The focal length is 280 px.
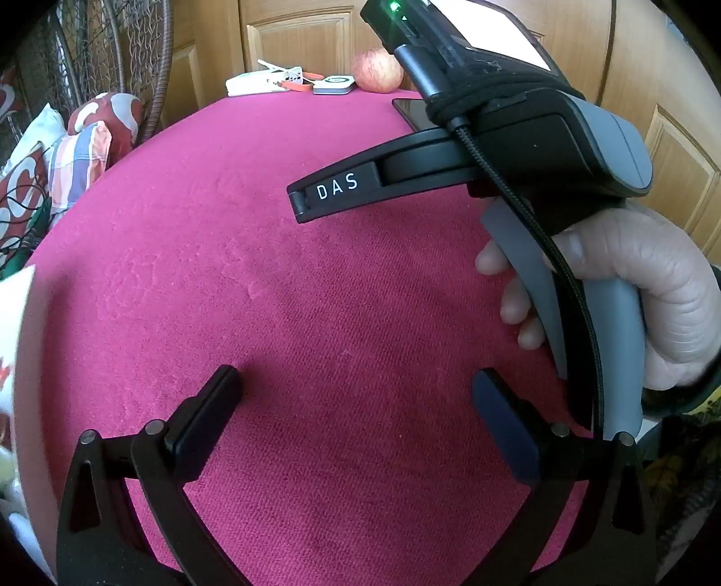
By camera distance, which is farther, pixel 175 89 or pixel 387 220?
pixel 175 89

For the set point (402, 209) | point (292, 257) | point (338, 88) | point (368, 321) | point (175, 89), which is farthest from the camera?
point (175, 89)

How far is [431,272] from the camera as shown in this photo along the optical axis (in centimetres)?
14.5

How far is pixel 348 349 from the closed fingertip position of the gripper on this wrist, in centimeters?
1.6

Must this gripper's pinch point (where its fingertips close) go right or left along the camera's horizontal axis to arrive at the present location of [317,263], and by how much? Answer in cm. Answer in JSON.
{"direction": "left", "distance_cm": 2.1}

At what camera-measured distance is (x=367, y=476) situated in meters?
0.09

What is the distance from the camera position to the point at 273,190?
193 millimetres

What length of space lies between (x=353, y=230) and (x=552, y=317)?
0.12 metres

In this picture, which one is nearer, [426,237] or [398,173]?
[398,173]

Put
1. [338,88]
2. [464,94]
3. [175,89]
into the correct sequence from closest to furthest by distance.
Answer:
[464,94]
[338,88]
[175,89]

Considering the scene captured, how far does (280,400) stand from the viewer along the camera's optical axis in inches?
4.14

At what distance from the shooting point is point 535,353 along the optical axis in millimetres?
115

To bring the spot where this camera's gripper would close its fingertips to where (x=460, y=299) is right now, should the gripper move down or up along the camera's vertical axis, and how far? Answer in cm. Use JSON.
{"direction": "up", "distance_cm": 3.2}

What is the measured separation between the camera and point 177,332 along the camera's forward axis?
122 mm

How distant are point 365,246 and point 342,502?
0.421 feet

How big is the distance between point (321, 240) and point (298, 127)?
0.20 meters

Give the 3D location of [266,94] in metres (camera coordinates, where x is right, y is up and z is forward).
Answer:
(-0.166, 0.368, 0.396)

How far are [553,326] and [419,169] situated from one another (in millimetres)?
83

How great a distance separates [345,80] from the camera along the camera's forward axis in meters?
0.37

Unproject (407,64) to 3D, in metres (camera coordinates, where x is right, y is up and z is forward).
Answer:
(0.018, 0.080, 0.071)

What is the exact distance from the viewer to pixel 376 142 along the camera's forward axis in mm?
245

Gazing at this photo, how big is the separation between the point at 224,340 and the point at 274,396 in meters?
0.04

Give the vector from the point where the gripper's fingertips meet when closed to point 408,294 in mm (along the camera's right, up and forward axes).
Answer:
(26, 35, 6)

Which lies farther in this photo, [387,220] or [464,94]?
[387,220]

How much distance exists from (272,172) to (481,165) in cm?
19.3

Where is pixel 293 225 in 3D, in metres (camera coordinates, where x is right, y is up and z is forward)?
(-0.040, 0.043, 0.168)

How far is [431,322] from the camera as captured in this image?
127 millimetres
